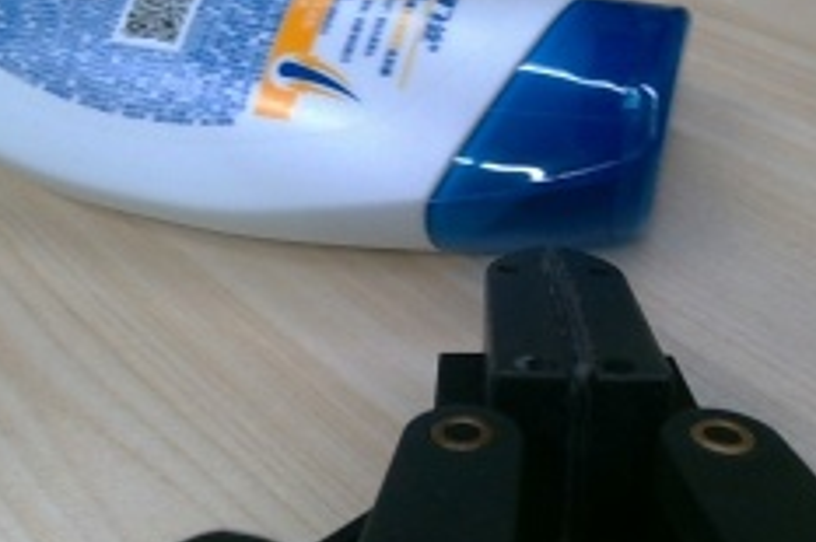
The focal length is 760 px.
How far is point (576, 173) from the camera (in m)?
0.129
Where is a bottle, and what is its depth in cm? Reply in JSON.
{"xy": [243, 92], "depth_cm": 13.7}
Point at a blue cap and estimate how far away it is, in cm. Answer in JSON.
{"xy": [551, 173], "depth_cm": 12.9}
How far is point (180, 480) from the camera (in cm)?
13.7
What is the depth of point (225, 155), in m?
0.138
